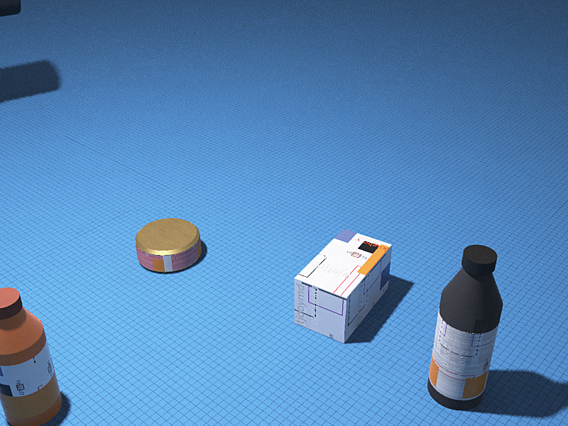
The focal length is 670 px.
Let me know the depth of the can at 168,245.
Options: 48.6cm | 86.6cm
86.6cm
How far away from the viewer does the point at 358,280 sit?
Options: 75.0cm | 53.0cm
75.0cm
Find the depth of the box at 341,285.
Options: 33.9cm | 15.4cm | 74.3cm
74.3cm
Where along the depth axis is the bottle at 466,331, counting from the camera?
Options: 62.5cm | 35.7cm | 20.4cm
62.5cm
